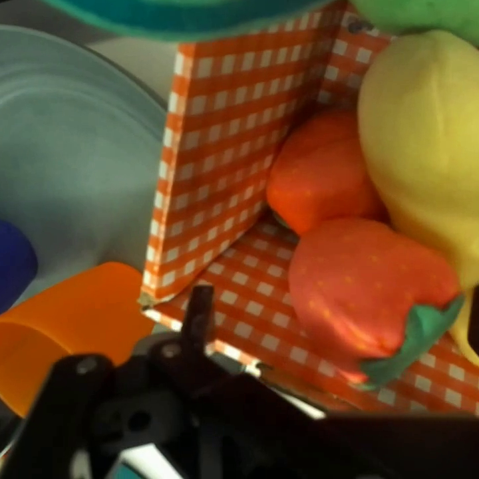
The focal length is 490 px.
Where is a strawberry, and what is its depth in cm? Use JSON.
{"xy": [366, 293], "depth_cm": 14.0}
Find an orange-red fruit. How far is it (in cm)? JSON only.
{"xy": [320, 173], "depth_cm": 17.1}
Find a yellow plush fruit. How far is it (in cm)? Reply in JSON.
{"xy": [457, 146], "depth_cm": 12.6}
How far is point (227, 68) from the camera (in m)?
0.138
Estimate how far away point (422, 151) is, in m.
0.131
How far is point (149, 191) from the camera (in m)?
0.270
